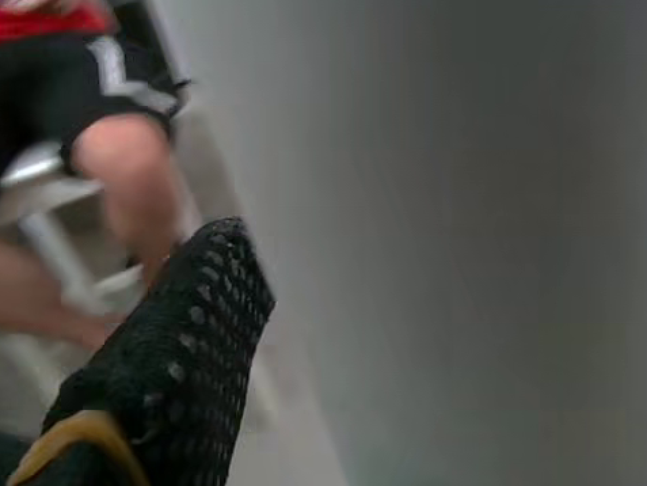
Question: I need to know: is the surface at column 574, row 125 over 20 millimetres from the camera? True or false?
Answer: True.

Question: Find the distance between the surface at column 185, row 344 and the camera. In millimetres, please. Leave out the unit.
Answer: 66

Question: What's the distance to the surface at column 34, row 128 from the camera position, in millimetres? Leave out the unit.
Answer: 914

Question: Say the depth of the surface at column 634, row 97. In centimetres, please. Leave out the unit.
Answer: 3.7

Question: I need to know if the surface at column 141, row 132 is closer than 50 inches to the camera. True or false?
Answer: True.

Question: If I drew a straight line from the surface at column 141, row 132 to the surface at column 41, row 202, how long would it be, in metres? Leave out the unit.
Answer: 0.221

